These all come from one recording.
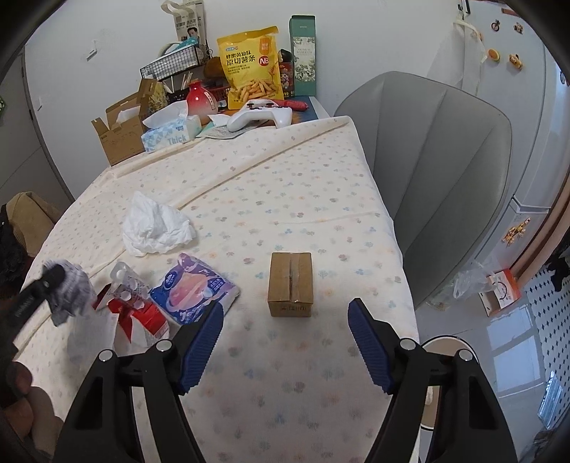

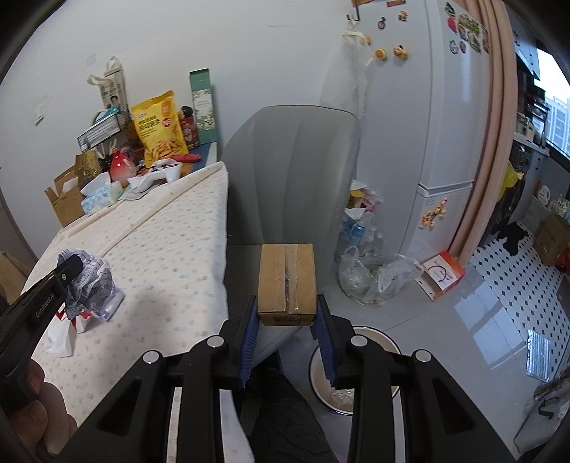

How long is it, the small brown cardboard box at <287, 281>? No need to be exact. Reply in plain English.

2 inches, roughly.

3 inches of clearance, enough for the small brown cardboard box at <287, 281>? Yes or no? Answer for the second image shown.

yes

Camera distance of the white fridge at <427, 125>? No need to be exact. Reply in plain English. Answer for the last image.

23 inches.

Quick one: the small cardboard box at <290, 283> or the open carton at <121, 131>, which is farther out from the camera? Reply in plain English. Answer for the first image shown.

The open carton lies farther out.

